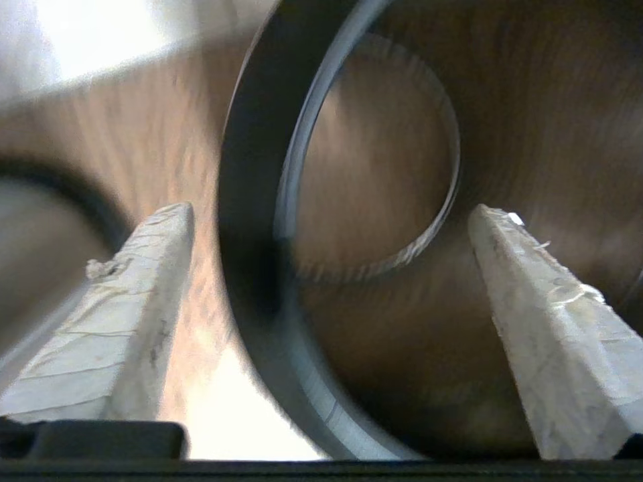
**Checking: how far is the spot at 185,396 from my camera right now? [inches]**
Close to 17.8 inches.

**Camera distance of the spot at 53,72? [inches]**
The spot at 53,72 sits about 14.4 inches away.

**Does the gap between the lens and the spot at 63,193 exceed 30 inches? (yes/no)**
no

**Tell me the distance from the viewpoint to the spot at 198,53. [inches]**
15.2 inches or so.

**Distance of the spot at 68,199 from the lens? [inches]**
It's about 15.2 inches away.

